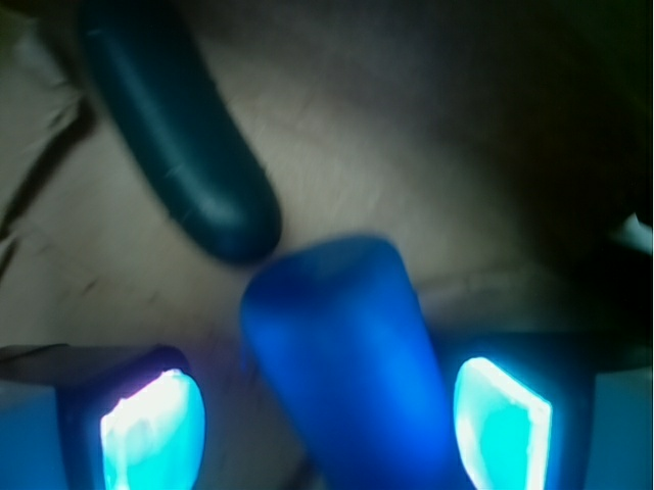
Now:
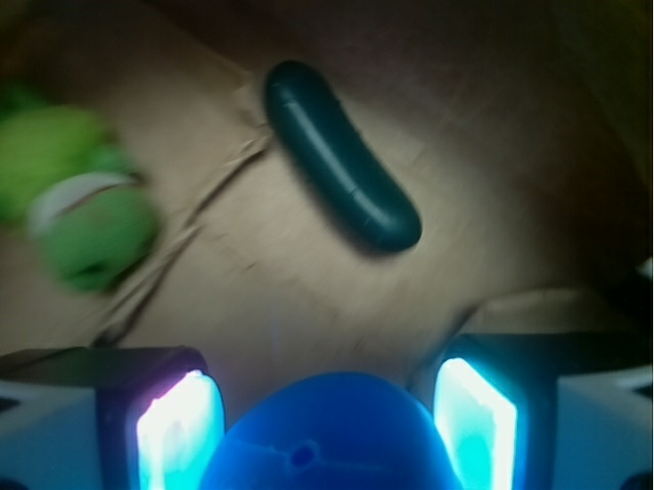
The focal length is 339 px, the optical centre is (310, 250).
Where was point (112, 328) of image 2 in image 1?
out of view
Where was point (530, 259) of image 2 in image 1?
[469, 233]
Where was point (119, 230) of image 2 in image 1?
out of view
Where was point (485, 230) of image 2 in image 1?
[406, 200]
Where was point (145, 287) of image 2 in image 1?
out of view
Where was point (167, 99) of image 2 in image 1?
out of view
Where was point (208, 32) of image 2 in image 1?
out of view
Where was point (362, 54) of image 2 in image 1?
out of view
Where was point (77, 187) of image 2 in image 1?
out of view
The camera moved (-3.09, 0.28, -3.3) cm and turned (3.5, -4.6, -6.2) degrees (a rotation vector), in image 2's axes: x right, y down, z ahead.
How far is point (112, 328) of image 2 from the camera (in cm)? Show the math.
In image 1: out of view, so can't triangulate
Depth by eye: about 12.2 cm
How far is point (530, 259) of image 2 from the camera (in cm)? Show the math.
In image 1: (469, 233)
Lens distortion: too large to triangulate
Depth by eye: about 12.6 cm
